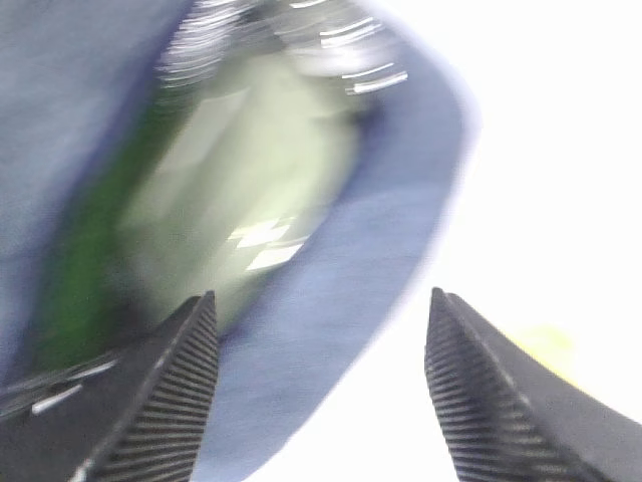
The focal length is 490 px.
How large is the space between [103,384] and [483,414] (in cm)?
6.4

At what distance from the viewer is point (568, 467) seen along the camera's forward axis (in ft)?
0.188

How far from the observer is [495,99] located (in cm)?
24.1

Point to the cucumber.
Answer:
(75,272)

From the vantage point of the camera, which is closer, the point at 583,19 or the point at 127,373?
the point at 127,373

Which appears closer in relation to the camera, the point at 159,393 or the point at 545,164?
the point at 159,393

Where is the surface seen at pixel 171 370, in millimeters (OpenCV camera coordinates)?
(-27, 26, 88)

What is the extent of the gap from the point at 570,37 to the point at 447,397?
0.599 feet

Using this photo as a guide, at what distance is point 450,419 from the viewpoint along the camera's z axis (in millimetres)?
103

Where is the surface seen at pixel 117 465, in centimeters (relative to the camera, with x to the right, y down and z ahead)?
(-2.7, 3.2, 6.5)

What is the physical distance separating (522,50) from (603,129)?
5.5cm

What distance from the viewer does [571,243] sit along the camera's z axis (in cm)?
21.2

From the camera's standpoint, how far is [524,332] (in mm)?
226

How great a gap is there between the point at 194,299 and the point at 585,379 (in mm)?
175

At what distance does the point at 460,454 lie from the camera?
9.8cm

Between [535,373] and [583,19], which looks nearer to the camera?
[535,373]

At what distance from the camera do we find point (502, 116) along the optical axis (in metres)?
0.238

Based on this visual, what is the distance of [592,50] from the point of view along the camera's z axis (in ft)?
0.691
